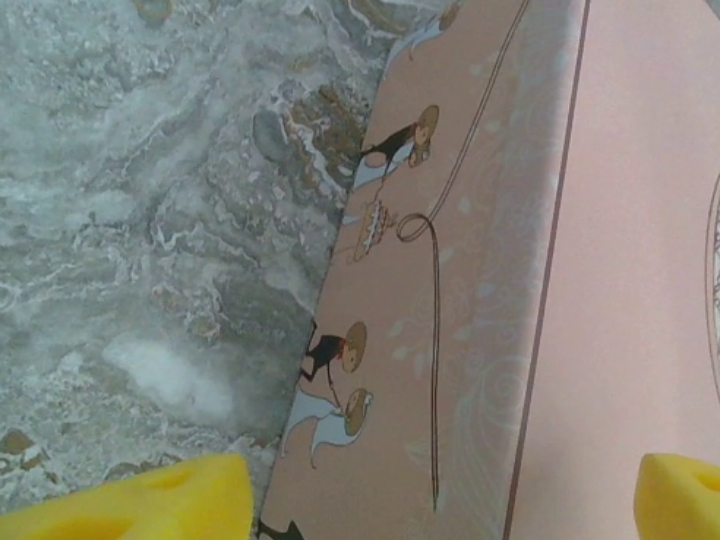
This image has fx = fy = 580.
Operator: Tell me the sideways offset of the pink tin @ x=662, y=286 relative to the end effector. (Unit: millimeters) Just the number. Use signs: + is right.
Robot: 49
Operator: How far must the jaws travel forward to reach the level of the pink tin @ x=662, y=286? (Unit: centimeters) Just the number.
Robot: 4.7
